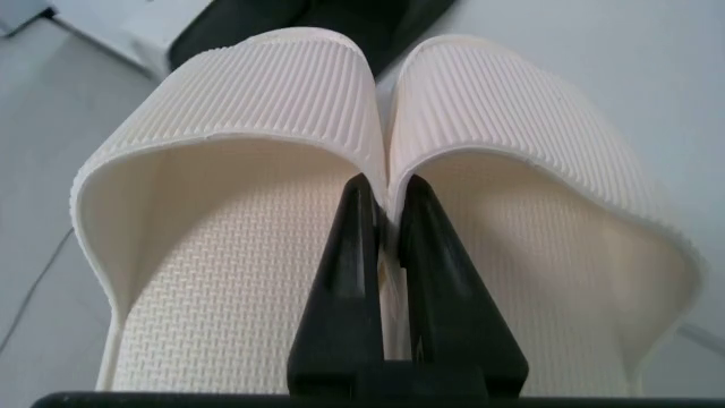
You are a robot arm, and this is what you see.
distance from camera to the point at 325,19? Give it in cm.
about 29.7 cm

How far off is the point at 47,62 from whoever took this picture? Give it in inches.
about 63.5 in

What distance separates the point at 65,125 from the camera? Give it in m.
about 1.452 m

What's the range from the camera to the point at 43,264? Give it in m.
about 1.244 m

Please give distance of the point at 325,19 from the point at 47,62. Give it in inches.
about 76.2 in

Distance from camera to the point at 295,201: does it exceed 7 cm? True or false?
true

